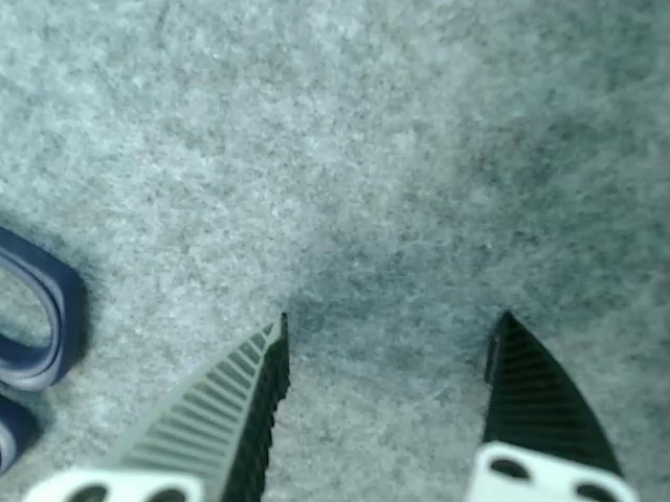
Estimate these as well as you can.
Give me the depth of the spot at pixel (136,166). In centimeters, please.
13.4 centimeters.
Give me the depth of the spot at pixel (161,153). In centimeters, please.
13.2 centimeters.
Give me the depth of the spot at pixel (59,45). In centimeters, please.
12.5 centimeters.
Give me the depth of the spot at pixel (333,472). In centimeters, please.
16.4 centimeters.
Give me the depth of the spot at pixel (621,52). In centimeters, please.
11.8 centimeters.
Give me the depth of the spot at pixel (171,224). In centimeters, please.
13.9 centimeters.
